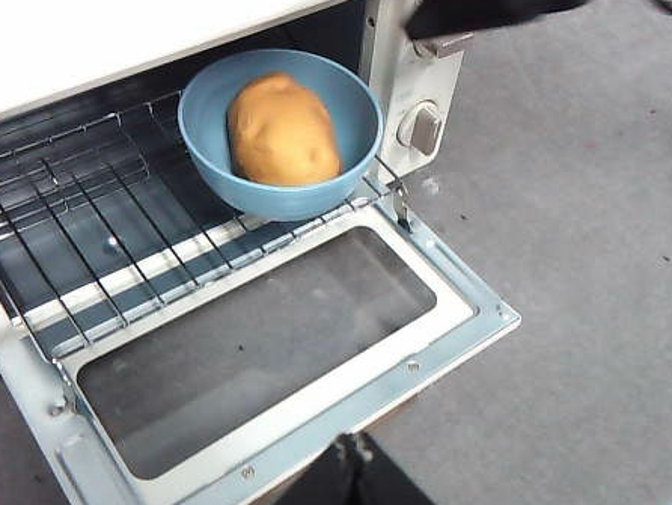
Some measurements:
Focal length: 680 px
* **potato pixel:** x=284, y=127
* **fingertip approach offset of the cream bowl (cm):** no cream bowl visible
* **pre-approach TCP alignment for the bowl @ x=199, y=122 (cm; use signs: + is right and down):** -9.4, -3.6
